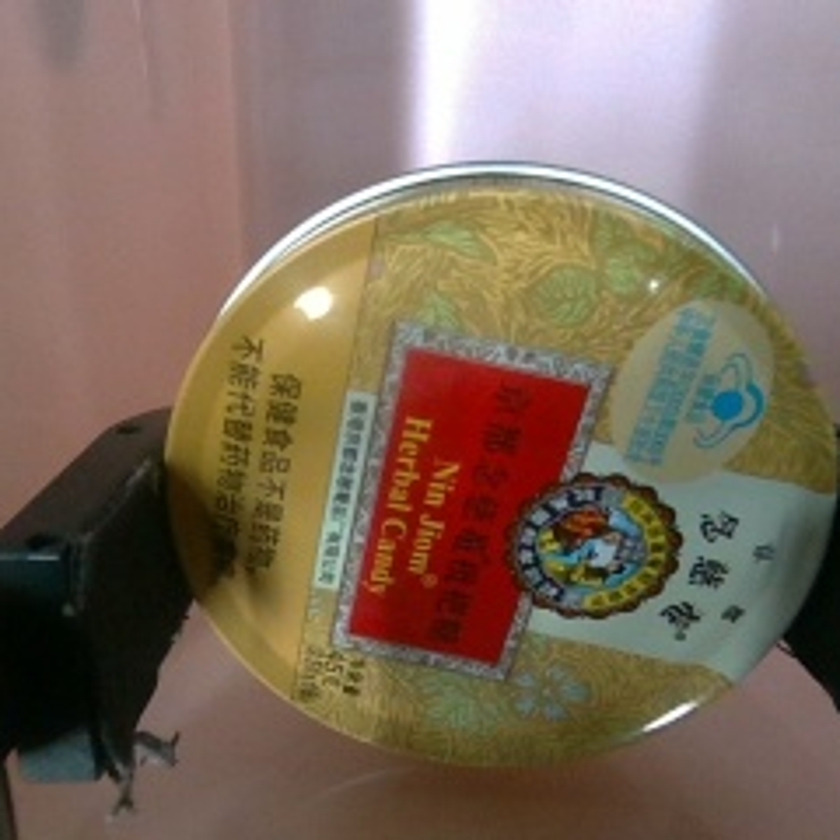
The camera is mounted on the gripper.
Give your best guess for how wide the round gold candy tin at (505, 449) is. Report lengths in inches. ~2.7 inches
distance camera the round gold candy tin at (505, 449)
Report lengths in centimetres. ~7.6 centimetres
